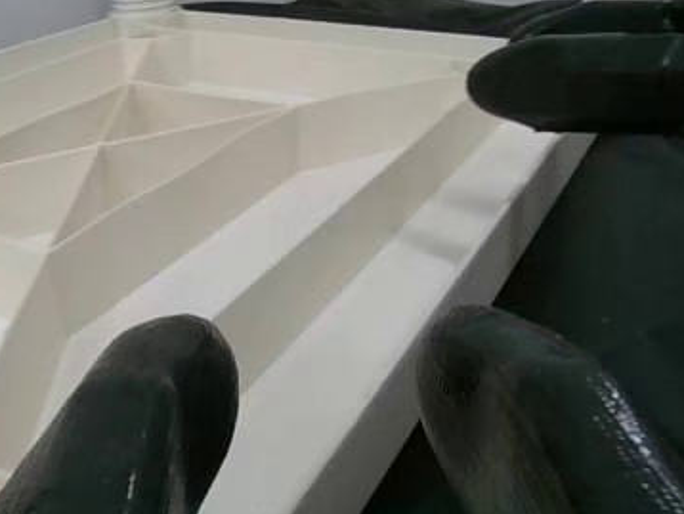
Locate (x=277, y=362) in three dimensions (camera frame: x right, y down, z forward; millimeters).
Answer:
(-16, 25, 187)

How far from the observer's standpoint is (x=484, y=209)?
0.25 m

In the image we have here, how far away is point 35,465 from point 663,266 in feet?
0.92

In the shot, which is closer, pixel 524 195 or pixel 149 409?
pixel 149 409

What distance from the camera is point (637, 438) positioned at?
0.07m

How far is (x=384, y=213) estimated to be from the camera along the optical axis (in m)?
0.24

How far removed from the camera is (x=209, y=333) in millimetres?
94

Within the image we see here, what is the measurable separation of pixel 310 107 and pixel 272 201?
0.170ft

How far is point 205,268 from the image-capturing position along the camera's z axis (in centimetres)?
26.3

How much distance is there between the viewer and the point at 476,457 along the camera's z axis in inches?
3.28

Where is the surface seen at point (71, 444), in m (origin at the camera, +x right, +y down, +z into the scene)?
(-0.024, 0.017, 0.066)

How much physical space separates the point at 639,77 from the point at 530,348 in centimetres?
15.2

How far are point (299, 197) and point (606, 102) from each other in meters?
0.13

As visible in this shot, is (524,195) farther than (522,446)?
Yes

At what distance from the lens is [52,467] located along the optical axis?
6.4cm

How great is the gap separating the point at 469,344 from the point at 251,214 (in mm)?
226

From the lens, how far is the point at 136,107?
0.42 meters

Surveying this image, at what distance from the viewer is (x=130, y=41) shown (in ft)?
1.51

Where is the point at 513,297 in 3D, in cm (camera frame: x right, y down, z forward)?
(6.0, 1.4, 28.1)

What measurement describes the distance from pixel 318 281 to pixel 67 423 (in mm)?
153

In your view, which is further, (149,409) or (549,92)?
(549,92)
